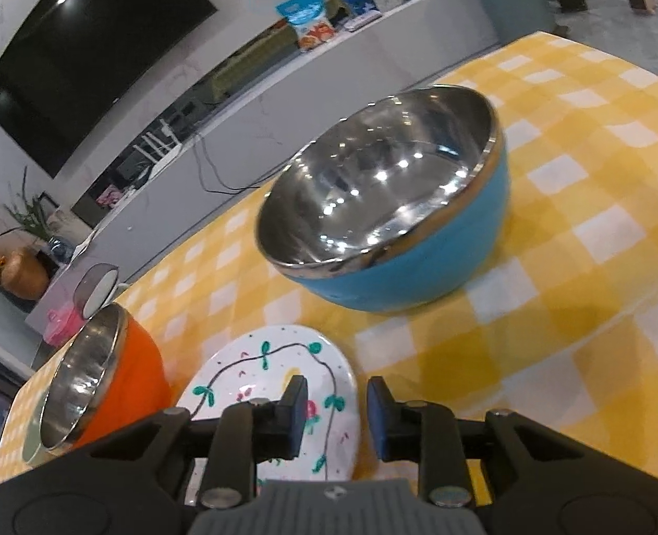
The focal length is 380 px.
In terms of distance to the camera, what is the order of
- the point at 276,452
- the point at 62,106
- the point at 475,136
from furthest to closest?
the point at 62,106, the point at 475,136, the point at 276,452

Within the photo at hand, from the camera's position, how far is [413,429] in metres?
0.087

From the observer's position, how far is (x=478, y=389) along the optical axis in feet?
0.486

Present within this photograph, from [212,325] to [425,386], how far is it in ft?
0.625

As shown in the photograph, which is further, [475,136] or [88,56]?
[88,56]

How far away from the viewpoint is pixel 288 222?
8.15 inches

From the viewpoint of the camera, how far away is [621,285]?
5.25 inches

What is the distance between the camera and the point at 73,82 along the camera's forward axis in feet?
4.425

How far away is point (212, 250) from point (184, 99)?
1.529 metres

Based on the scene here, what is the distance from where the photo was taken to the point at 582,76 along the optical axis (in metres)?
0.234

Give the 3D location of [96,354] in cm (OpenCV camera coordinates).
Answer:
(-18.9, 6.8, 27.2)

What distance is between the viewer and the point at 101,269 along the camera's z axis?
4.696 feet

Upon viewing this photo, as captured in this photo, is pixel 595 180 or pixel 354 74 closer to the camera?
pixel 595 180

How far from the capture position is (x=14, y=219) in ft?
5.808

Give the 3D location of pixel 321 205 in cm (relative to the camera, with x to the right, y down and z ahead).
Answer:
(-0.4, -3.5, 21.8)

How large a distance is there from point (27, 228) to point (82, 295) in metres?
0.891

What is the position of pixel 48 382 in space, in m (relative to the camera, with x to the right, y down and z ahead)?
(-0.472, 0.184, 0.510)

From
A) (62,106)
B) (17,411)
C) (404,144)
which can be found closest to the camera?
(404,144)

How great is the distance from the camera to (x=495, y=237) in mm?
155

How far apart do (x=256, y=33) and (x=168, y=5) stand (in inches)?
16.10

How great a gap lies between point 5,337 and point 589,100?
3.067 metres

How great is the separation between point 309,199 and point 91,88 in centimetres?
176.3

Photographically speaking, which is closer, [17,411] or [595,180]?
[595,180]
